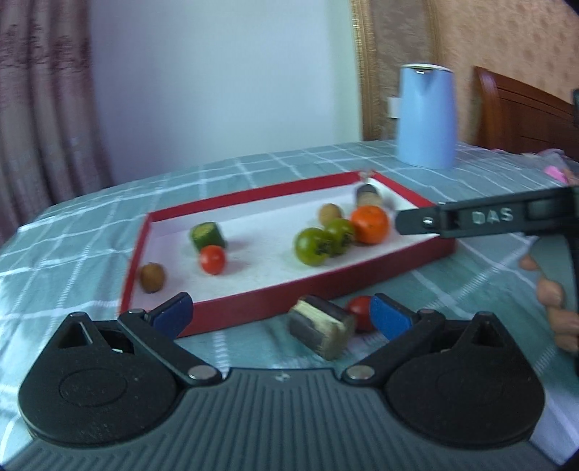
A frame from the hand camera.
Question: Checking: how far is the red tomato near 360,312 from my camera right now? [metres]
Answer: Around 0.172 m.

Question: farther from camera: the spot at 158,154 than the worktop near 470,286? Write 1 for yes and 0 for no.
Answer: 1

Question: How far is the red tomato near 360,312 to the red tray near 232,315? [metres]
Answer: Around 0.090 m.

